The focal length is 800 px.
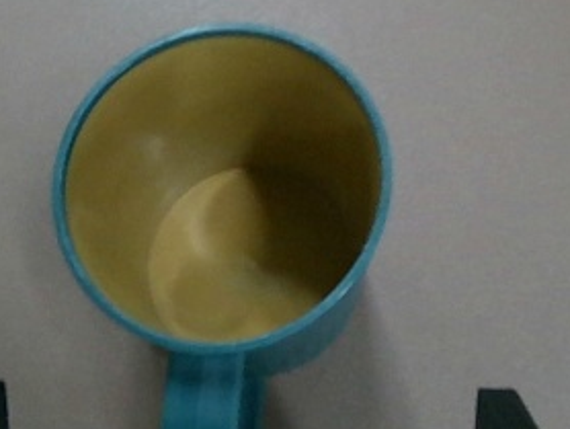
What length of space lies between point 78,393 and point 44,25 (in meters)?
0.14

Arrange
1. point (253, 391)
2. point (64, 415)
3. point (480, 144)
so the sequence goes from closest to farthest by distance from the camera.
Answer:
point (253, 391) → point (64, 415) → point (480, 144)

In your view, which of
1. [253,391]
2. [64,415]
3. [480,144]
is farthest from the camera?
[480,144]

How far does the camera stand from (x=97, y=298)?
0.18 meters

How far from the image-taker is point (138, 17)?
315 millimetres

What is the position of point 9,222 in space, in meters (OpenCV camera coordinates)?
(-0.100, 0.002, 0.292)

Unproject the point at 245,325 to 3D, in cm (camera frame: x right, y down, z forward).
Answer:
(-1.4, 3.7, 27.6)

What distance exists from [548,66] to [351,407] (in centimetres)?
14.8

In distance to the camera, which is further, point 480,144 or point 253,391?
point 480,144

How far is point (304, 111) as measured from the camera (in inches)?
9.43

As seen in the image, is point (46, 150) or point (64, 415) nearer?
point (64, 415)

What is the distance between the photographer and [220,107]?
0.805 feet

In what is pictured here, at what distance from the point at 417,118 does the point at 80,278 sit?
0.16m

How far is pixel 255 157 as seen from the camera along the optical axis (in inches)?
11.18

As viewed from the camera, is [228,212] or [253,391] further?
[228,212]

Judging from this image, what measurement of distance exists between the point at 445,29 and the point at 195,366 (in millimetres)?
182

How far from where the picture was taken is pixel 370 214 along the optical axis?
0.23 metres

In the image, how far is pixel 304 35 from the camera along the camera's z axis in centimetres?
31.0

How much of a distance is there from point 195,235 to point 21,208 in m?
0.07

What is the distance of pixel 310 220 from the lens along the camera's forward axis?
11.25 inches

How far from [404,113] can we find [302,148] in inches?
2.06

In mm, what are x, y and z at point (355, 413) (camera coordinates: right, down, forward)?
(23, 64, 268)

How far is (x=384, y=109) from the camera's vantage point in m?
0.30
